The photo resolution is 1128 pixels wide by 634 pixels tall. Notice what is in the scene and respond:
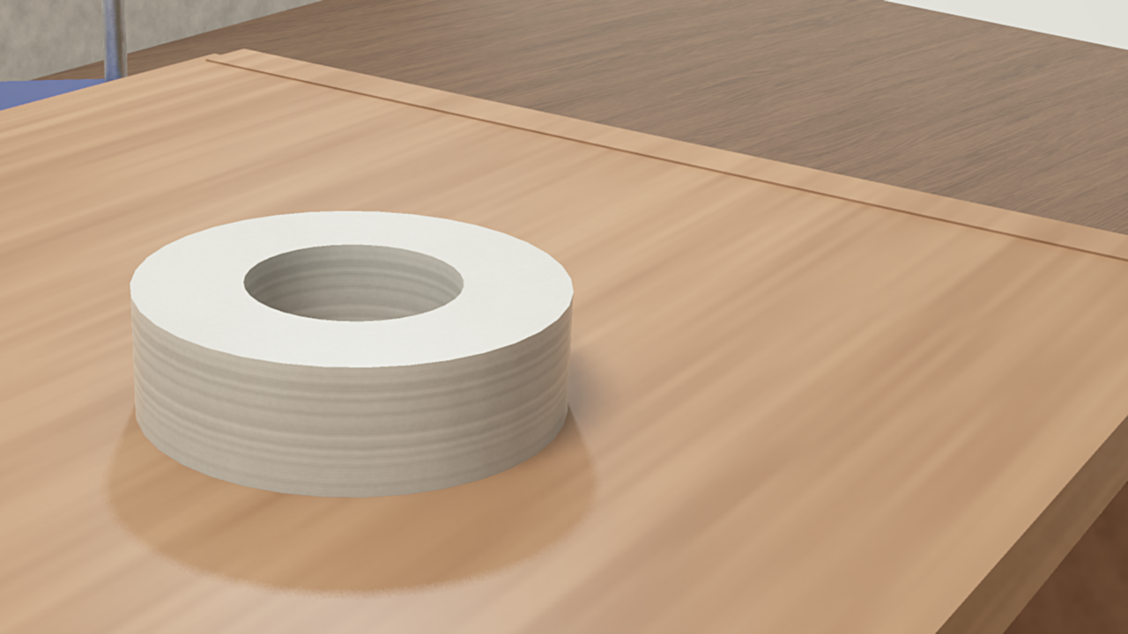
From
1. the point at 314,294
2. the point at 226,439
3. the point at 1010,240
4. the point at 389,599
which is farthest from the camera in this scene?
the point at 1010,240

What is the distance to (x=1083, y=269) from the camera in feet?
1.17

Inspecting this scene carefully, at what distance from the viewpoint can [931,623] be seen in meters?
0.23

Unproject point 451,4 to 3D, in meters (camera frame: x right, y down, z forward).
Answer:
(-0.294, -0.816, 4.993)

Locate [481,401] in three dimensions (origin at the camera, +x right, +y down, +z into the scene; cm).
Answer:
(-1.1, 1.1, 25.8)

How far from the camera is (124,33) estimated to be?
236.2 centimetres

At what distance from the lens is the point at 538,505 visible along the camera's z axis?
0.840 ft

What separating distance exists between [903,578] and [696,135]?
147.07 inches

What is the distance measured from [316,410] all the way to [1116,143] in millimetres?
3982

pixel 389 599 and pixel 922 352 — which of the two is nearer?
pixel 389 599

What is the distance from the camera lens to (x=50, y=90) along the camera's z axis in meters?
2.34

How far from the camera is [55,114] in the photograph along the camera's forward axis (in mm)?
419

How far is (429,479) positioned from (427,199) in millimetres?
127

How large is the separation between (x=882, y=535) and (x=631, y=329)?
0.08m

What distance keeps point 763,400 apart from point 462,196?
0.350 feet

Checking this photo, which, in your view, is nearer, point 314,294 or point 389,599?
point 389,599

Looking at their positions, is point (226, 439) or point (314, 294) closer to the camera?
point (226, 439)

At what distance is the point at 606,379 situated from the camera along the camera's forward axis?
29.7cm

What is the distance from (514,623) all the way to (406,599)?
14 millimetres

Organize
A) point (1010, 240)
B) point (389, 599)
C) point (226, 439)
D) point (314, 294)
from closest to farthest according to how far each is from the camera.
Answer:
point (389, 599)
point (226, 439)
point (314, 294)
point (1010, 240)

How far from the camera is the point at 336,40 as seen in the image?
14.988 ft

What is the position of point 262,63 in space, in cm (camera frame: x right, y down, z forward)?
(-7.4, -6.2, 46.7)

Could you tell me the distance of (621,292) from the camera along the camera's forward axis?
0.33 metres
